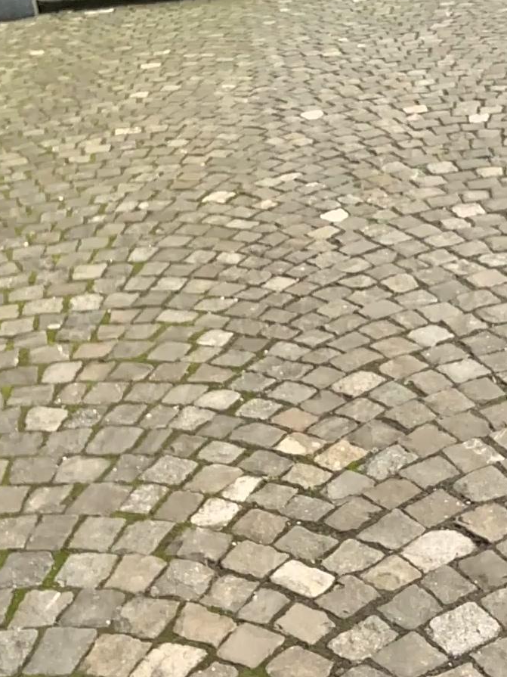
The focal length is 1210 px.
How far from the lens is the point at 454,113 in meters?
4.46

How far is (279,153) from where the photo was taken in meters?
4.24

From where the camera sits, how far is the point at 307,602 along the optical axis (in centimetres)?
199

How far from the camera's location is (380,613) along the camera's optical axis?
1942 mm

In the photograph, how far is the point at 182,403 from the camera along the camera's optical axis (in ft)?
8.79

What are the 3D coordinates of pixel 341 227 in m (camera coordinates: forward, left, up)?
(3.52, -0.26, 0.32)

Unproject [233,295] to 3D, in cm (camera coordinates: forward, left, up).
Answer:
(317, 5, 11)

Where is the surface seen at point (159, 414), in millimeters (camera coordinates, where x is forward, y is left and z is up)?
(2645, 200, -163)

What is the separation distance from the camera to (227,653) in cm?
190

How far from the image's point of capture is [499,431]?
240cm

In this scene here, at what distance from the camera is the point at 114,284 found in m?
3.34

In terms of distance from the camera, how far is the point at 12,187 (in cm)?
429

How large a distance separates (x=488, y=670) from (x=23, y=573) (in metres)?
0.84
